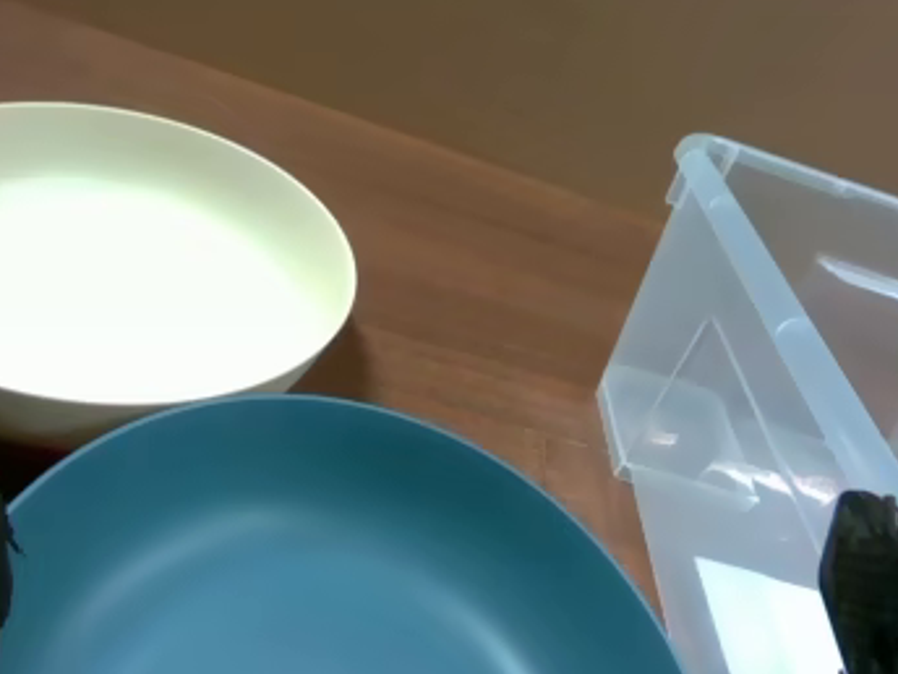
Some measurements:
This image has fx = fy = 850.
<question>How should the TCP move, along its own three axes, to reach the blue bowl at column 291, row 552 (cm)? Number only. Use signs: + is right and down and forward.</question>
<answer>(-4, 15, 14)</answer>
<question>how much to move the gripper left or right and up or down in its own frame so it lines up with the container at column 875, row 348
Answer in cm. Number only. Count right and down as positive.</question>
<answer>(24, 18)</answer>
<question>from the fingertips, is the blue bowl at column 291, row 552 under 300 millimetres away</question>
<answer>Yes.</answer>
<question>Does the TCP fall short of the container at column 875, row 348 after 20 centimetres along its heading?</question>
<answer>Yes.</answer>
